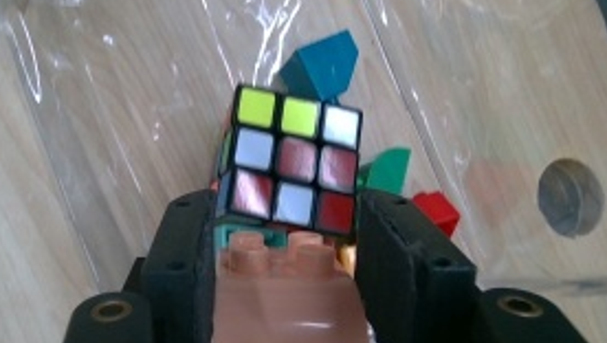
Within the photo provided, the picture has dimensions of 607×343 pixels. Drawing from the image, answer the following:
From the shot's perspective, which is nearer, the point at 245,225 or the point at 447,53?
the point at 245,225

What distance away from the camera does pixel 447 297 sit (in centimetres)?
7.3

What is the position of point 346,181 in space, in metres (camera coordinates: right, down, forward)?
(0.017, 0.004, 0.204)

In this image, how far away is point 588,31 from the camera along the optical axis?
1.138 feet

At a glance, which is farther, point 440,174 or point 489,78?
point 489,78

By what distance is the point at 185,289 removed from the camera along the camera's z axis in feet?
0.222

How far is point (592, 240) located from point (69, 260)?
0.309 m

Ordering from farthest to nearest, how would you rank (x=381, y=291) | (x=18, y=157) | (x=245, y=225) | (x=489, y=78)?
(x=489, y=78) > (x=18, y=157) > (x=245, y=225) > (x=381, y=291)

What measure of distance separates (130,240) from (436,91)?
196 millimetres

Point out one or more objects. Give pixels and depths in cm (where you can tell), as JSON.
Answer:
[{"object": "salmon-pink studded building brick", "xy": [289, 326]}, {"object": "small red brick", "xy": [438, 214]}, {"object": "dark teal block", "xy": [322, 64], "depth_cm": 23.9}, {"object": "multicoloured twist-puzzle cube", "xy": [291, 159], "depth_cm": 19.7}]

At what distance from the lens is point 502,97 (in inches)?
12.36

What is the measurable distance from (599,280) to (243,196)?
0.819 feet

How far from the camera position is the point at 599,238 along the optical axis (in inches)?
12.67

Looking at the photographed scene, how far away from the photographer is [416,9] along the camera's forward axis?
0.303 meters

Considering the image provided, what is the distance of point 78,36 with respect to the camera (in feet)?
0.762

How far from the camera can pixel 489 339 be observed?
0.065 m

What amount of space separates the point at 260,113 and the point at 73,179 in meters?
0.100

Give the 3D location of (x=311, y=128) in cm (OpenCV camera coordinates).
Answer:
(0.3, -1.8, 20.2)
